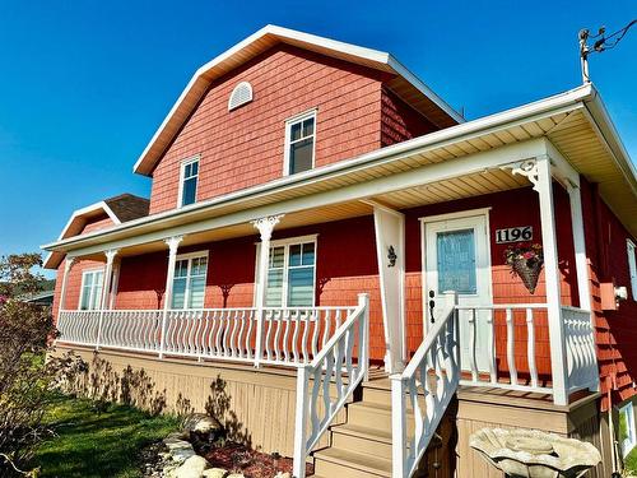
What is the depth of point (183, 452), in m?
5.320
